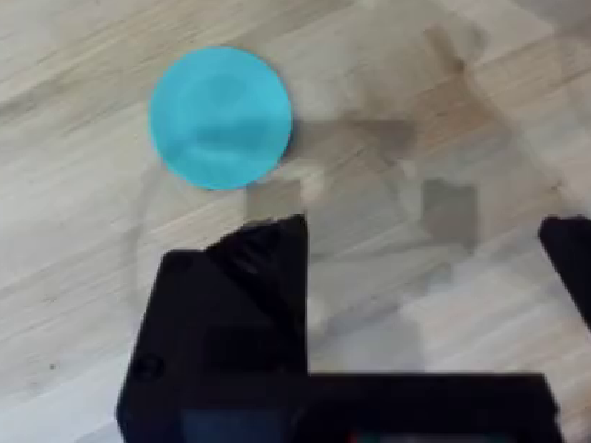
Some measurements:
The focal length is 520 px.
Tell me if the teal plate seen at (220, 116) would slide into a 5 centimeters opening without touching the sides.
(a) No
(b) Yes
a
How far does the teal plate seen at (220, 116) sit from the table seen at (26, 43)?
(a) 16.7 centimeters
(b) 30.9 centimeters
a
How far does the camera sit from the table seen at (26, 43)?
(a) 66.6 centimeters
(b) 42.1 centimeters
b
